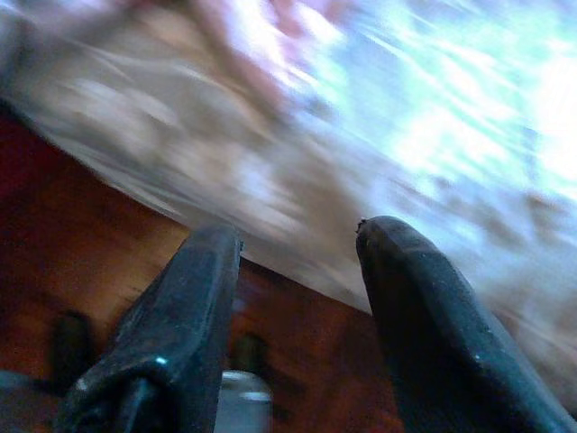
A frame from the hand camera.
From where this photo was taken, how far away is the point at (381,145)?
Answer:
around 25.1 cm
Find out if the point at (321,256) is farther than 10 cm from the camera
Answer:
yep
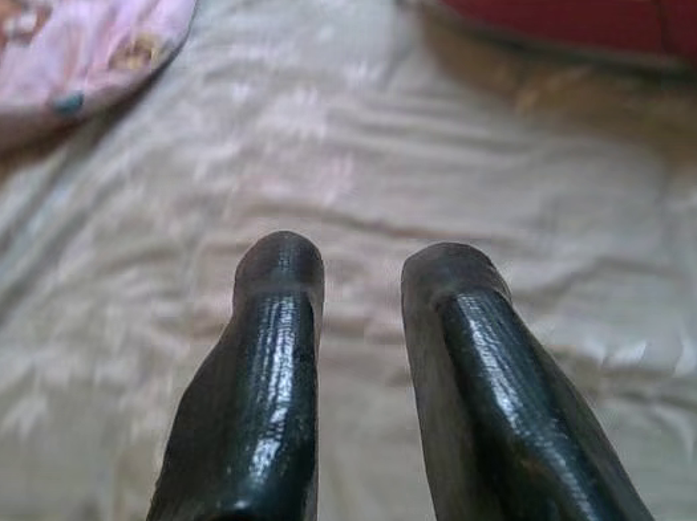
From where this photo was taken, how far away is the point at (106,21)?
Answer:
around 58.8 cm
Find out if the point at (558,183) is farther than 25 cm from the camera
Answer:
yep
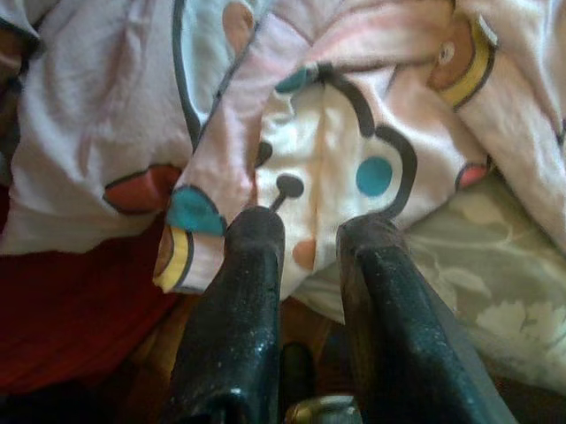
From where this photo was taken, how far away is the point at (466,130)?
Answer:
around 24.6 cm
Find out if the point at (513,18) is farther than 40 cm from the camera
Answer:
nope
